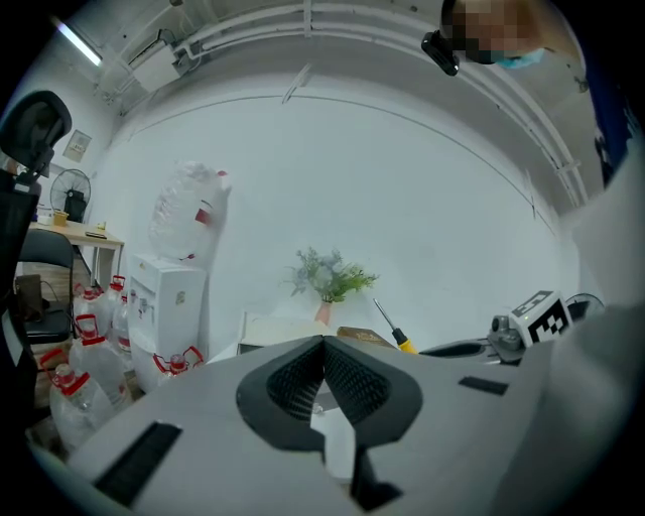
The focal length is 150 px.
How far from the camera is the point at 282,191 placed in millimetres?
746

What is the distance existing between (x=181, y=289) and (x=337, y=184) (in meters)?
0.91

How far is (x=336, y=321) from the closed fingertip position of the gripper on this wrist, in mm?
639

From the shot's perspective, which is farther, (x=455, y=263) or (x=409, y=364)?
(x=455, y=263)

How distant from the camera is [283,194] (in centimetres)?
74.5

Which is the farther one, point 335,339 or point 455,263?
point 455,263

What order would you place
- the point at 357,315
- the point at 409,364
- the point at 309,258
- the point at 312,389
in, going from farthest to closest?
the point at 357,315
the point at 309,258
the point at 312,389
the point at 409,364

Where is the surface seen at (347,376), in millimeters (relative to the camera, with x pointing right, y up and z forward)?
(14, -68, 75)

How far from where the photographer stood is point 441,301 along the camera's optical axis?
69.3 cm

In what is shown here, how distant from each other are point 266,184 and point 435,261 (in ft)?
3.29

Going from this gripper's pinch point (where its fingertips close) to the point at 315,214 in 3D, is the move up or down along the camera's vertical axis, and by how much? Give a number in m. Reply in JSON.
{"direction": "up", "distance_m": 0.279}

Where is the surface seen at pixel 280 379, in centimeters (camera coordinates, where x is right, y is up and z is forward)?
(-2.0, -5.9, 6.2)

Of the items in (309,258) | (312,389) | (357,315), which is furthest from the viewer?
(357,315)

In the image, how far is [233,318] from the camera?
0.70m

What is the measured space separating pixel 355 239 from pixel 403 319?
1.579ft

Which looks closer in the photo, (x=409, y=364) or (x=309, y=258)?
(x=409, y=364)

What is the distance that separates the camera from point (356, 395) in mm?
66

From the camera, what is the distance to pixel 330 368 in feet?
0.30

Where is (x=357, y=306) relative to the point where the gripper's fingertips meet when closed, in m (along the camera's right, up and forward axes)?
(0.160, -0.174, 0.592)

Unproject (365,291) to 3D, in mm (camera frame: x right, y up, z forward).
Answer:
(207, -155, 707)

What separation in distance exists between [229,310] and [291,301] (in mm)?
350

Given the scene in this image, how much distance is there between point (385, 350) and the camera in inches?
3.23

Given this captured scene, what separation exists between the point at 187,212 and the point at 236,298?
1.574ft

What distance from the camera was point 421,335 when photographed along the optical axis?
0.69 metres

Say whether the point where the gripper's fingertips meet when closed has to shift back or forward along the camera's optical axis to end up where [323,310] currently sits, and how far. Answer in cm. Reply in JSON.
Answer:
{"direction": "forward", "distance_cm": 46.1}

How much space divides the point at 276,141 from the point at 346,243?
29.70 inches

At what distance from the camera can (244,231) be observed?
73.5 cm
